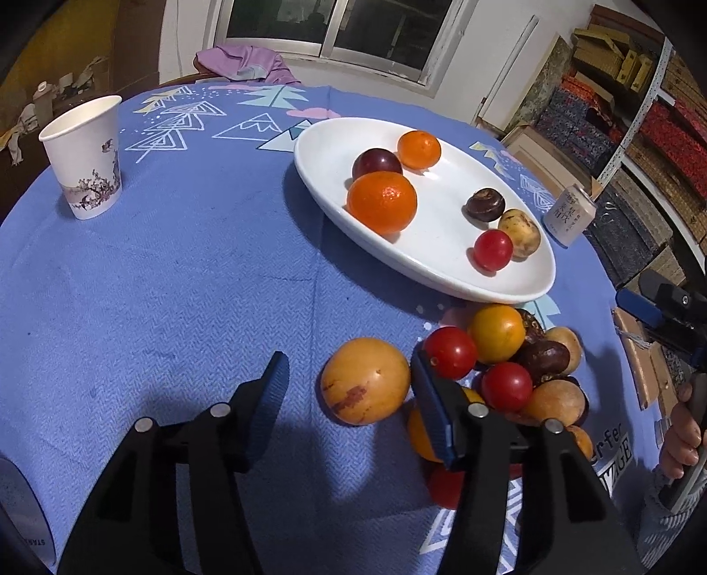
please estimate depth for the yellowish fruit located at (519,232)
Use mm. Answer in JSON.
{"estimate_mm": 201}
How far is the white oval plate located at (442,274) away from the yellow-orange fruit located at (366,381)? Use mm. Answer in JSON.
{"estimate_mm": 67}
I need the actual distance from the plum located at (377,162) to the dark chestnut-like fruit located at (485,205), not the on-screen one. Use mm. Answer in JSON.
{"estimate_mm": 112}
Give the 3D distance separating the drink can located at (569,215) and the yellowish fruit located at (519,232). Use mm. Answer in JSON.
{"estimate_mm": 202}
